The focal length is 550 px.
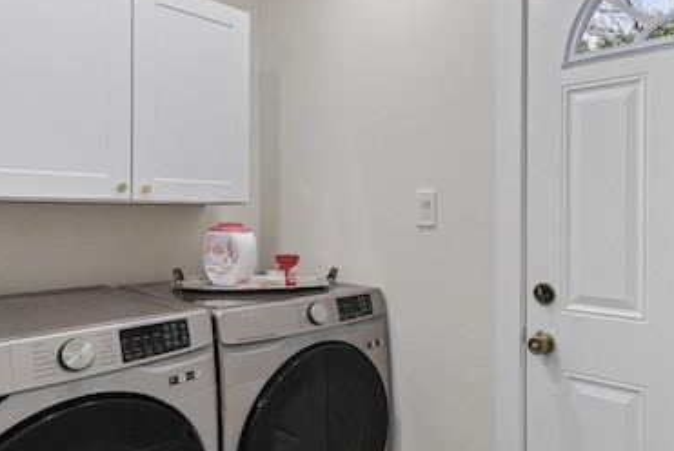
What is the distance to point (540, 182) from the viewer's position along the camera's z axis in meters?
1.57

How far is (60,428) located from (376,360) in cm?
103

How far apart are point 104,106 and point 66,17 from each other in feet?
0.90

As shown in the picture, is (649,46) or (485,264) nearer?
(649,46)

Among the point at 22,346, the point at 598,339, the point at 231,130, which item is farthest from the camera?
the point at 231,130

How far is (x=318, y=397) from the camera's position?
177 centimetres

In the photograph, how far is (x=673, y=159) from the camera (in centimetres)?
132

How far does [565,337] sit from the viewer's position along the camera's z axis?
1540 millimetres

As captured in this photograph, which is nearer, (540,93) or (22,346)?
(22,346)

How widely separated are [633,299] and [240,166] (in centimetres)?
144

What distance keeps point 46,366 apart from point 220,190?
998 mm

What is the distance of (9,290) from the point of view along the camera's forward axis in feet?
6.31

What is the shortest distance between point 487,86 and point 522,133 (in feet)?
0.67

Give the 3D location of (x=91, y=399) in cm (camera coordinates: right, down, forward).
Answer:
(-55, 39, 130)

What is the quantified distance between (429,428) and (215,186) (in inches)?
45.7

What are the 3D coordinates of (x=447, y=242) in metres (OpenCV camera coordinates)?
(0.37, 0.06, 1.83)

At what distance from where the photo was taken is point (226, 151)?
2130 millimetres

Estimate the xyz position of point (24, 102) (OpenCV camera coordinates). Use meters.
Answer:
(-0.89, -0.35, 1.65)

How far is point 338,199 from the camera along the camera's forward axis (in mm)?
2200

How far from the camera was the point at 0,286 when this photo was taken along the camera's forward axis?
6.25 ft

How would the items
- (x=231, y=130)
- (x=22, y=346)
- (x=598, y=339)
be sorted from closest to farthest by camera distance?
(x=22, y=346) → (x=598, y=339) → (x=231, y=130)

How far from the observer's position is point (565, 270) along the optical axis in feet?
5.04

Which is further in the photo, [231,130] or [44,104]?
[231,130]
